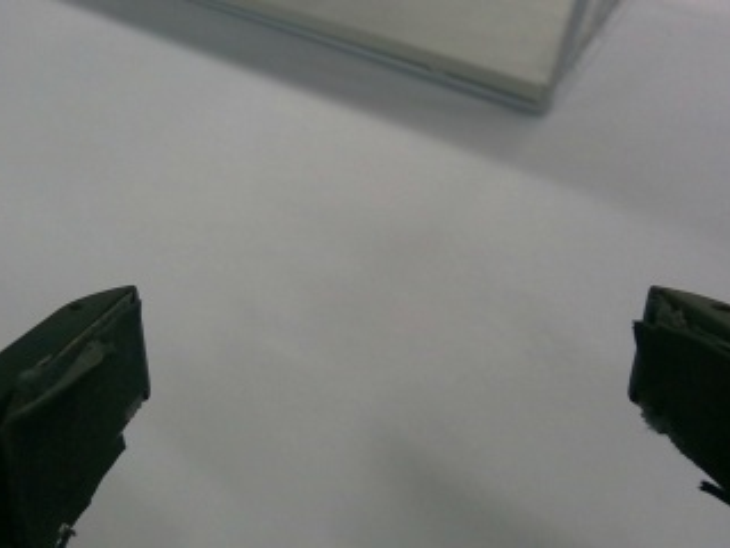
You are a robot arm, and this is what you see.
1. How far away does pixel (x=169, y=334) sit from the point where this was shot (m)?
It's roughly 0.179 m from the lens.
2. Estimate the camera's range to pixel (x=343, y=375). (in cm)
That's 17.0 cm.
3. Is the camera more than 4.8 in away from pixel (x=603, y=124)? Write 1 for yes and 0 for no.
1
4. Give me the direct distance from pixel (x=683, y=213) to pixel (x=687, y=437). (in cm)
roughly 16.8 cm
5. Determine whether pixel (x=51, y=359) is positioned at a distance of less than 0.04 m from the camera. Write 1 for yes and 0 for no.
0
